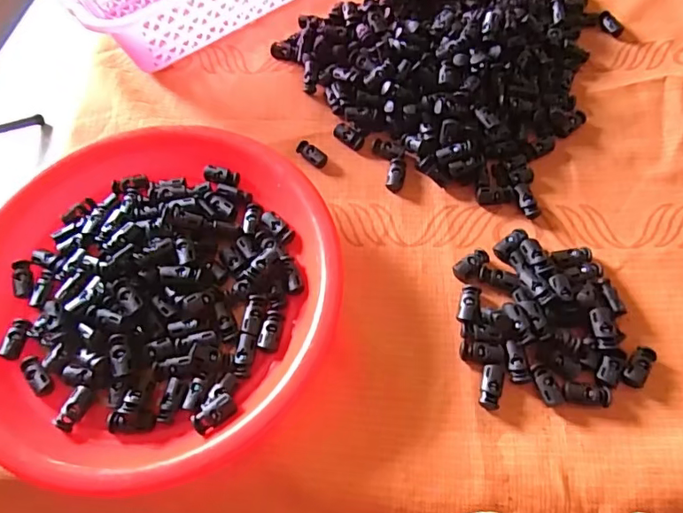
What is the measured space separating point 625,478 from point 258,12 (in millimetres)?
495

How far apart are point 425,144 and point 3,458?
0.351 m

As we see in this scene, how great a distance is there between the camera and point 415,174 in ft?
1.387

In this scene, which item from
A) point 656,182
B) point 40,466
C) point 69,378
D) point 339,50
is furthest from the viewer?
point 339,50

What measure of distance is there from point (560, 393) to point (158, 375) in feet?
0.838

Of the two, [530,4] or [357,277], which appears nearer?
[357,277]

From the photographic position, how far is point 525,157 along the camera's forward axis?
1.373ft

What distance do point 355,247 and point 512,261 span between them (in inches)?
4.49

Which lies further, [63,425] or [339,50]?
[339,50]

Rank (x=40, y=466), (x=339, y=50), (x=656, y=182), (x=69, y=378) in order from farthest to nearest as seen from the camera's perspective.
(x=339, y=50) → (x=656, y=182) → (x=69, y=378) → (x=40, y=466)

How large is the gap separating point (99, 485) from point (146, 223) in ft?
0.569

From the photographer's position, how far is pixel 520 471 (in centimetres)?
31.7

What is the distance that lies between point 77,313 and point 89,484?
109 millimetres

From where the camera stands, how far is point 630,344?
350 millimetres

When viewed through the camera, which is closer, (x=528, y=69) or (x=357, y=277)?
(x=357, y=277)

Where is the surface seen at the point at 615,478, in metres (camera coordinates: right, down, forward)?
(0.163, 0.132, 0.315)

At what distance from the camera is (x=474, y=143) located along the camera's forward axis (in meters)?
0.420

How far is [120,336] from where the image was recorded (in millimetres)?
334

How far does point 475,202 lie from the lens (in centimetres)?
41.3

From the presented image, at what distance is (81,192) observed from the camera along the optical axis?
1.309 feet

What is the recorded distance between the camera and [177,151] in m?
0.408

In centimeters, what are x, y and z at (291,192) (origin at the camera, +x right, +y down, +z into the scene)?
(-3.7, -4.7, 38.5)

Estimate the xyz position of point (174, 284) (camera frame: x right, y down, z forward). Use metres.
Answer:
(-0.112, 0.019, 0.351)
